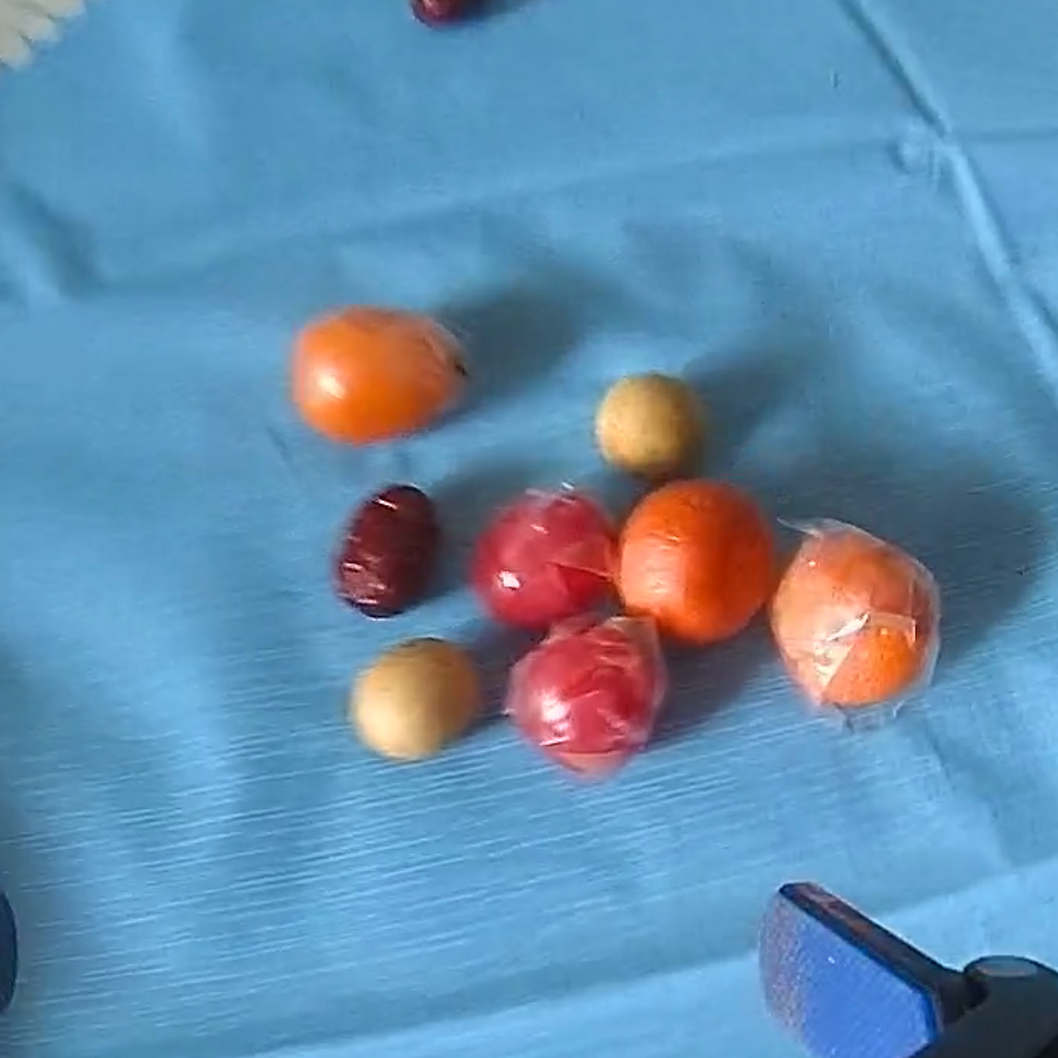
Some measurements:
If you swept your gaze across the photo from one side edge to the other, which edge, right or left, should you start from to reach the small orange fruit at (857,607) as late as possible?

left

Suppose the dark red fruit at (389,552) leans over sideways onto the small orange fruit at (857,607). Which side of the dark red fruit at (389,552) should be propped, right or left, camera's view?

right

